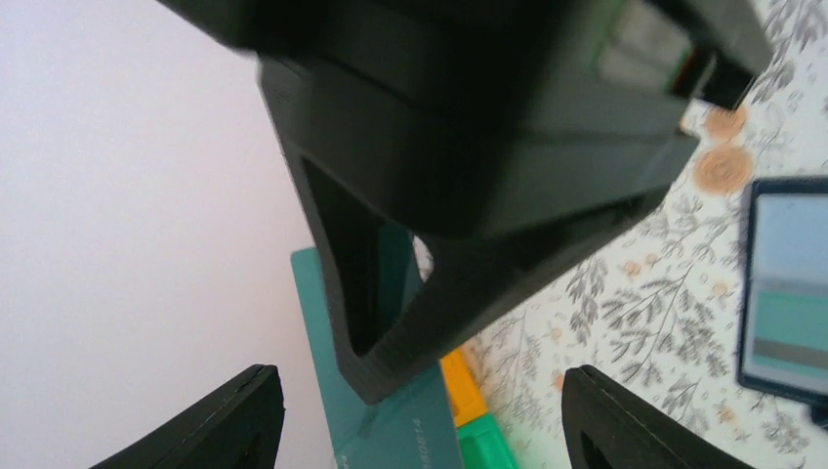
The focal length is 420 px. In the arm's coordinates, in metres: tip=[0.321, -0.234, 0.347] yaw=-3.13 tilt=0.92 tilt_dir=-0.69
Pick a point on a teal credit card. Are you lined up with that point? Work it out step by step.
Teal credit card: at (394, 434)
Going straight down, the gripper lands at: (423, 386)
Offset right in the image: about -0.025 m
Offset up in the image: about -0.021 m
Image right, in the arm's axes = (cos(yaw), sin(yaw)) = (cos(-3.13), sin(-3.13)) = (-1.000, -0.012)
Image up, in the arm's axes = (-sin(yaw), cos(yaw)) = (0.012, -1.000)
Move = offset right * image right + offset up * image up = -0.025 * (-1.000, -0.012) + (-0.021) * (0.012, -1.000) = (0.025, 0.021) m
Goal = tip + move = (0.321, -0.234) + (0.025, 0.021) = (0.346, -0.213) m
Length of the move = sqrt(0.025^2 + 0.021^2) = 0.033 m
Lined up (within 0.02 m)? 0.033 >= 0.02, so no
